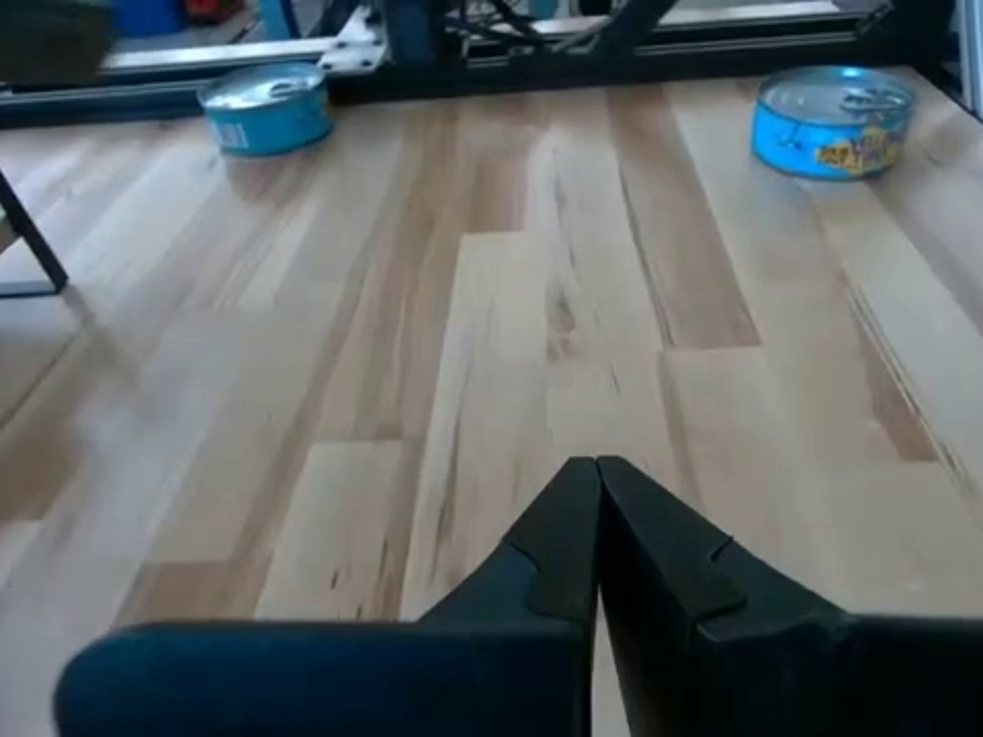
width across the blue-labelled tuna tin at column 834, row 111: 8.0 centimetres
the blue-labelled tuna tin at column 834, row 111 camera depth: 36.0 centimetres
